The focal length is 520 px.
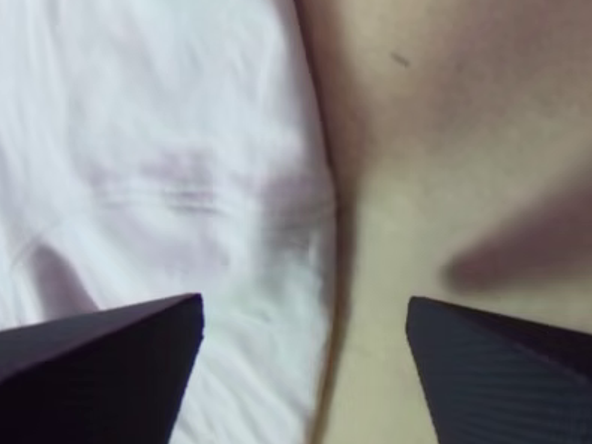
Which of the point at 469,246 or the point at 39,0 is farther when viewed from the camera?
the point at 39,0

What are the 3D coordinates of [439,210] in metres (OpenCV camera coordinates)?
(0.031, -0.002, 0.108)

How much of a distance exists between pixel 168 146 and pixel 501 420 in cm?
11.0

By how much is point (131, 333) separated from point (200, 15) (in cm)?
7.8

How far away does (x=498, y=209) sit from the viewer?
10.1cm

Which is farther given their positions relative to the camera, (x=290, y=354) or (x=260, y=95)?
(x=290, y=354)

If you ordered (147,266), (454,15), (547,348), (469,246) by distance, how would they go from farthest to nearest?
(147,266) → (469,246) → (454,15) → (547,348)

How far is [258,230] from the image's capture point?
0.136m

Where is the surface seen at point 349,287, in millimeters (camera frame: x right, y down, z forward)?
(14, 17, 131)

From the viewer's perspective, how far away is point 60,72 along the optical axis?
0.152 m

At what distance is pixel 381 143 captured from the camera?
0.108m

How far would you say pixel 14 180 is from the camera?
0.655 ft

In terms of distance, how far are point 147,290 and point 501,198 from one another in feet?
0.413

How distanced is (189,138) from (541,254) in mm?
92

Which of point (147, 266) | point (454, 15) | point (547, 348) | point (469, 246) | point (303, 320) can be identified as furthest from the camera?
point (147, 266)

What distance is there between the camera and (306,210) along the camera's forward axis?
12.5 centimetres

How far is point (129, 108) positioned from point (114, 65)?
1.4cm

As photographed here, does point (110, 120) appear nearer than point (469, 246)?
No

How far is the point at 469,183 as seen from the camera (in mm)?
102

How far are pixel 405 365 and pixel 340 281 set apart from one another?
0.098ft

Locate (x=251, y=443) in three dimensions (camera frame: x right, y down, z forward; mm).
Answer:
(-18, 86, 187)

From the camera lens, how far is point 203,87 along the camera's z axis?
0.409 ft

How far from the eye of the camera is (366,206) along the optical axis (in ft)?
0.384
